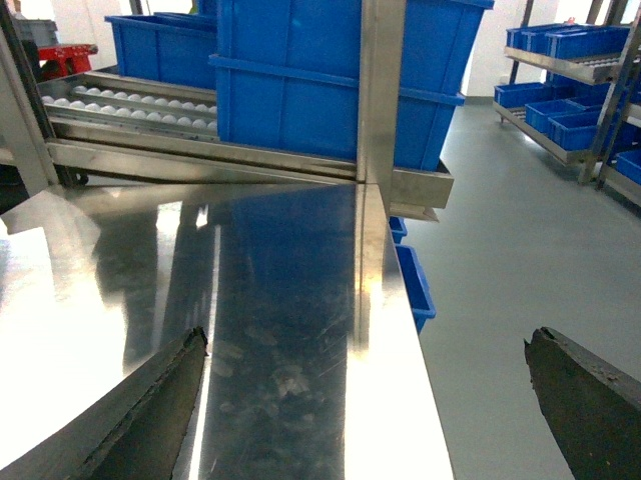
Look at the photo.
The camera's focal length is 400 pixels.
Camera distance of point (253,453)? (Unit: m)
About 0.288 m

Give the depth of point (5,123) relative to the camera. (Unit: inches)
About 27.4 in

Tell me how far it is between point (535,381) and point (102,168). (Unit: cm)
About 83.3 cm

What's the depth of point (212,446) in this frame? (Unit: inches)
About 11.5 in

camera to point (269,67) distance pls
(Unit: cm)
About 73.0 cm

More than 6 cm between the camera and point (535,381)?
Yes

